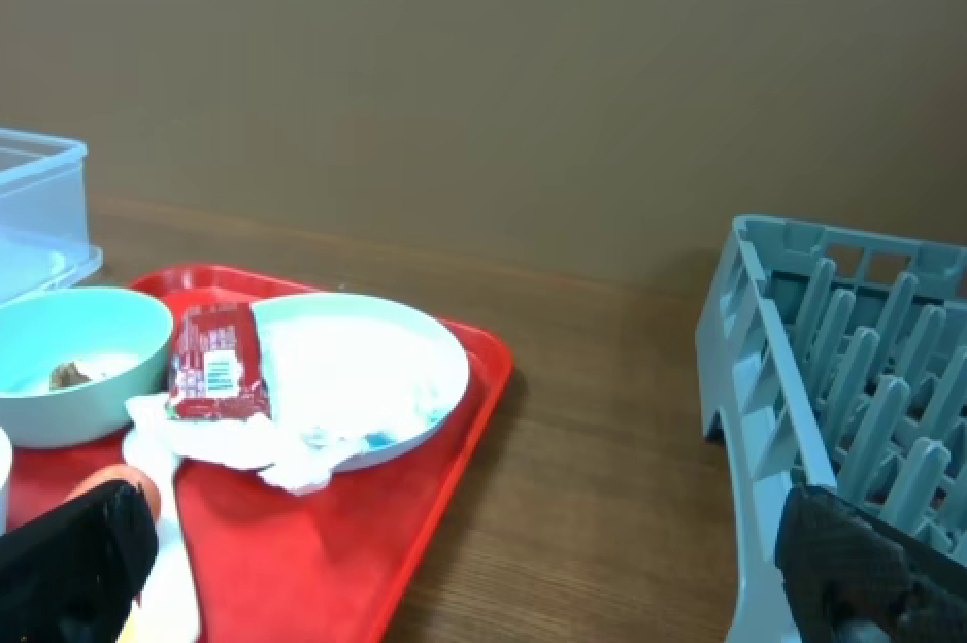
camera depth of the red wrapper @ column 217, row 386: 36.3 centimetres
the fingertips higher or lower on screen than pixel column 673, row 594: higher
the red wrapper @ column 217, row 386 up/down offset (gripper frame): down 13.7 centimetres
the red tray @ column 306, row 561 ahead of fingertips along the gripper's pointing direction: 15.4 centimetres
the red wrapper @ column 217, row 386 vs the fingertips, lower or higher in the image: higher
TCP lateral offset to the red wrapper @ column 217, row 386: left 13.4 centimetres
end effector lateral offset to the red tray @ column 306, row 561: left 7.3 centimetres
